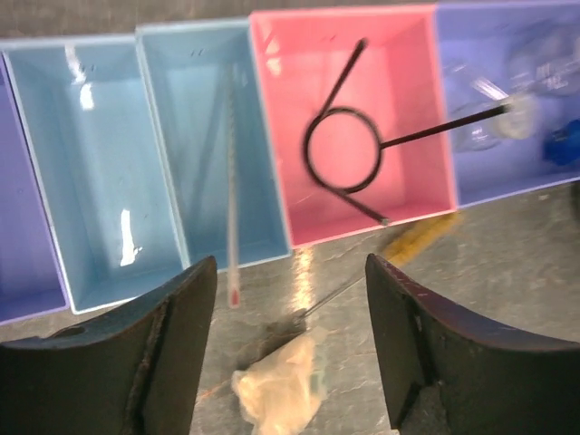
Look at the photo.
the light-blue bin at (195,137) depth from viewpoint: 30.3 centimeters
point (445,40) range from camera: 36.3 centimeters
the thin rod at (231,181) distance from lens: 31.1 centimeters
the pink bin at (408,109) observed depth: 33.1 centimeters
farther from viewpoint point (497,123) vs point (115,373): Point (497,123)
